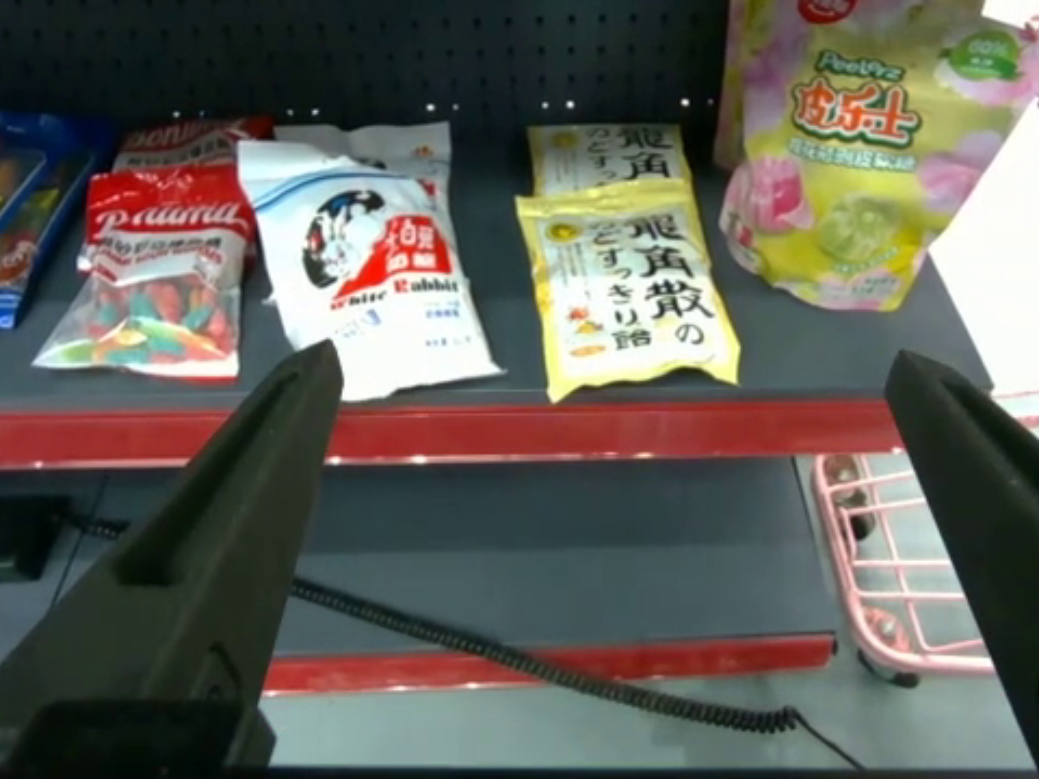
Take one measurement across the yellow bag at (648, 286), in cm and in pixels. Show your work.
True size: about 12.1 cm
Edges: (537, 302), (711, 278)
Size in the image = sqrt((711 - 537)^2 + (302 - 278)^2) = 176 px
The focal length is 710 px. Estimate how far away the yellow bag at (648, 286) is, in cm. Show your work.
Depth = focal length * true size / size in the image = 710 * 12.1 / 176 = 48.8 cm
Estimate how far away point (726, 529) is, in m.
0.808
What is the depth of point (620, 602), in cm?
75.7
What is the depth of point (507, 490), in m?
0.839
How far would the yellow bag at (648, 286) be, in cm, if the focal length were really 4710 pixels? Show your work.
Depth = focal length * true size / size in the image = 4710 * 12.1 / 176 = 323.8 cm
